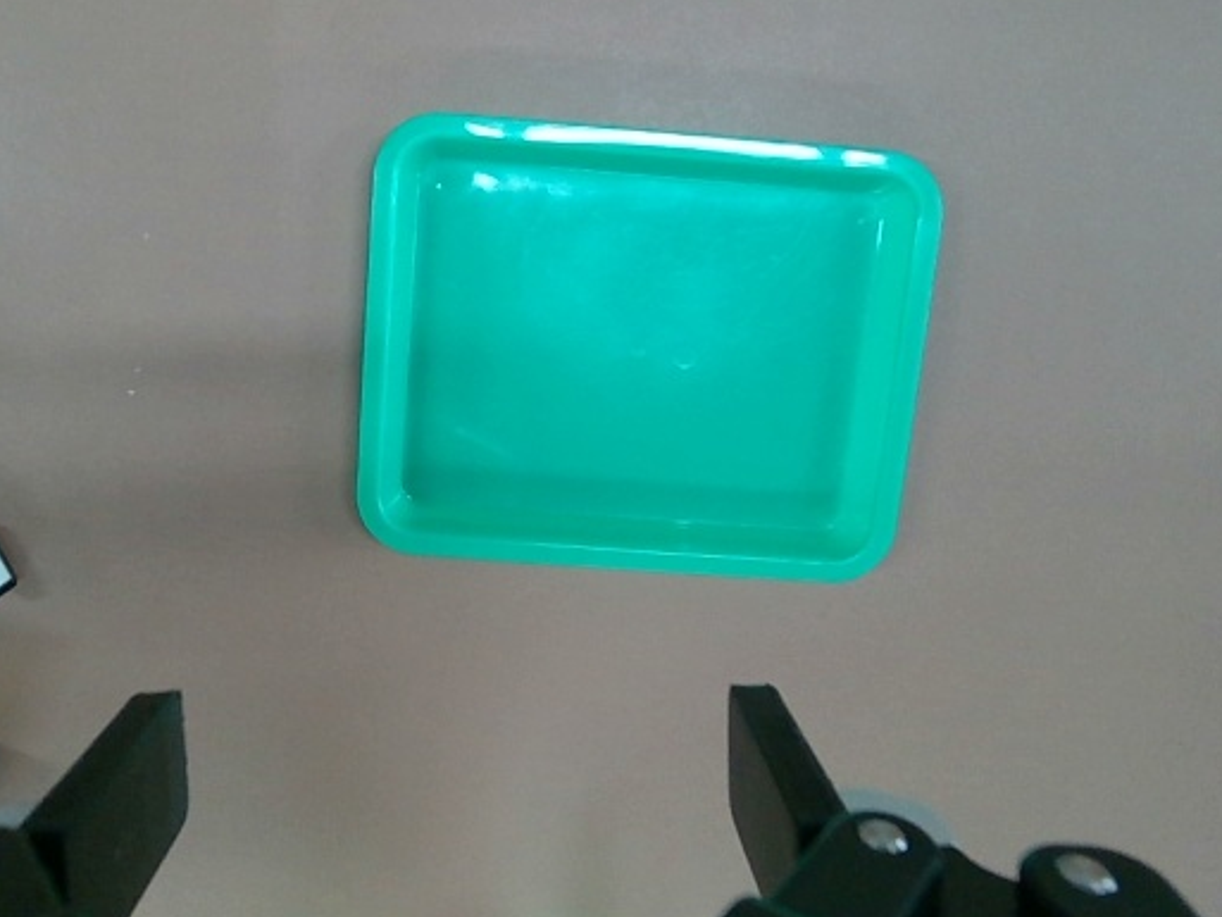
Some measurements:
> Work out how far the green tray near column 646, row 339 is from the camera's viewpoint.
about 57.3 centimeters
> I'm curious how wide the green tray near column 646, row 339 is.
about 33.5 centimeters
